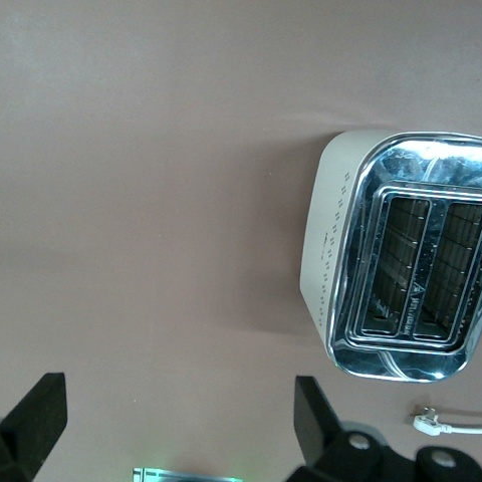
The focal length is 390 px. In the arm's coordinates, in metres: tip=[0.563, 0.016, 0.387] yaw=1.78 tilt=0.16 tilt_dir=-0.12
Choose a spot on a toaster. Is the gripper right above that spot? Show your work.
Toaster: pixel (417, 271)
Where the gripper would land: (213, 210)
Offset right in the picture ~ 0.197 m
Offset up in the picture ~ -0.024 m
Picture right, in the arm's axes = (cos(yaw), sin(yaw)) = (cos(1.78), sin(1.78)) = (-0.208, 0.978)
Picture up, in the arm's axes = (-sin(yaw), cos(yaw)) = (-0.978, -0.208)
Move = offset right * picture right + offset up * picture up = 0.197 * (-0.208, 0.978) + (-0.024) * (-0.978, -0.208) = (-0.018, 0.198) m
Target = tip + move = (0.563, 0.016) + (-0.018, 0.198) = (0.545, 0.214) m
Length of the move = sqrt((-0.018)**2 + 0.198**2) = 0.199 m
Lined up (within 0.02 m)? 0.199 >= 0.02, so no
